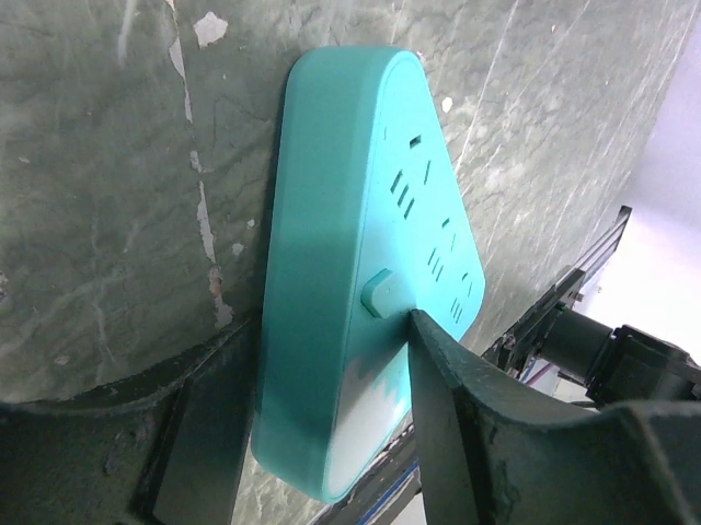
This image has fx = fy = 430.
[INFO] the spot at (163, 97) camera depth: 4 inches
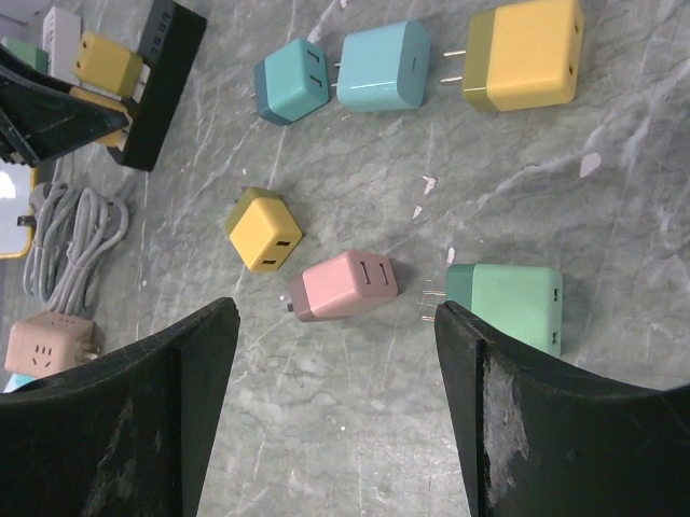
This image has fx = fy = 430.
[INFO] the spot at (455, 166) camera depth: 9 inches
